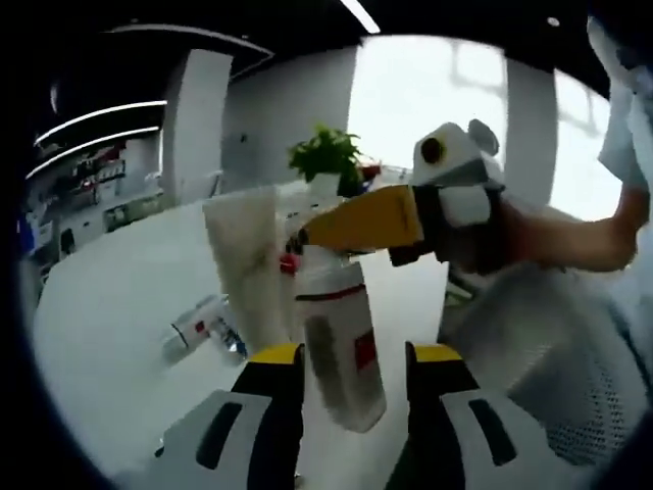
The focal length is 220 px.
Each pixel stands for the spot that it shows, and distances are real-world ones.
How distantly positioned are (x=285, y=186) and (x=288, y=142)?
1415 millimetres

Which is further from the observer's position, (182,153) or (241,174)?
(241,174)

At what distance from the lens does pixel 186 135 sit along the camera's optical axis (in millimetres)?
1656

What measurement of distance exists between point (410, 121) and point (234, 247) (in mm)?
2265

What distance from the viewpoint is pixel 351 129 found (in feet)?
6.804

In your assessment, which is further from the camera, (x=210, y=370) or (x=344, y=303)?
(x=210, y=370)

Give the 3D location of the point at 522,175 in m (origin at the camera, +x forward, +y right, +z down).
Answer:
(1.522, 1.723, -0.756)

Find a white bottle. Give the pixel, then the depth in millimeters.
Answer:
(343, 356), 97 millimeters

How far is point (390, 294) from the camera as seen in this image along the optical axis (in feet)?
1.143

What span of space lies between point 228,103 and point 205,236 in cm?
324.8

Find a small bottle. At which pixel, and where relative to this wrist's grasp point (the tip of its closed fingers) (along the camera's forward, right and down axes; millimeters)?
(198,326), offset (90, -188, 44)

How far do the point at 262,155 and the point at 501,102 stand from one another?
9.562 ft

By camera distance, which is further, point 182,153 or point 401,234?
point 182,153

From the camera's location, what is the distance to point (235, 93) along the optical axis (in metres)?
2.268

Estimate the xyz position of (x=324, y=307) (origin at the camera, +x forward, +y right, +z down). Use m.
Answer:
(0.094, -0.010, 0.025)

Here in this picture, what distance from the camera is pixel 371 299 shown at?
332 millimetres

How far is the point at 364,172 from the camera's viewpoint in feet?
3.783

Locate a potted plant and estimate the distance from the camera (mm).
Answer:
[327,159], 885 mm

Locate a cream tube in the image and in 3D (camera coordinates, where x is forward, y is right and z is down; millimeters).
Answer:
[246, 271], at (121, -62, 12)

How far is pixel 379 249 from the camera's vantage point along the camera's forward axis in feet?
0.281

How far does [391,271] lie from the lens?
0.419 m

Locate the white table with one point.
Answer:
[112, 346]
